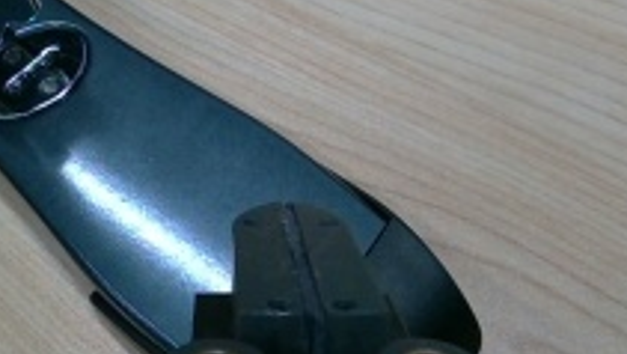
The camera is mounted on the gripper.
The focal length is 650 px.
Quick one: depth of the spot at pixel x=322, y=177? (in inches) Round it. -> 5
Quick one: depth of the spot at pixel x=607, y=295? (in inches) Round it. -> 5
Quick one: depth of the spot at pixel x=325, y=179? (in inches) Round it. -> 5
